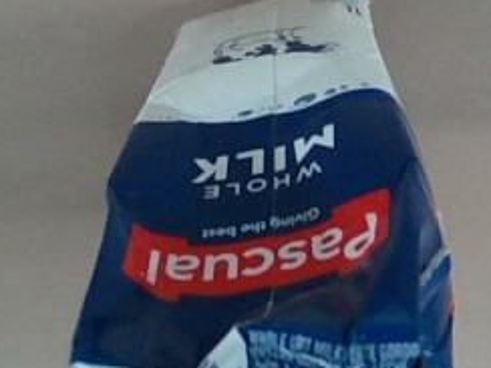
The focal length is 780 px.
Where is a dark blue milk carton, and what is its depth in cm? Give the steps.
Location: (266, 298)
Edge pixels: (78, 328), (439, 230)
Span in the image = √((439 − 78)² + (328 − 230)²) = 374 px
Actual span ≈ 6.4 cm
Distance = focal length × actual span / span in the image = 780 × 6.4 / 374 = 13.3 cm
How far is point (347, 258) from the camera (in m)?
0.130
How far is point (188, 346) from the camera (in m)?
0.119
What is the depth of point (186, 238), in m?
0.136
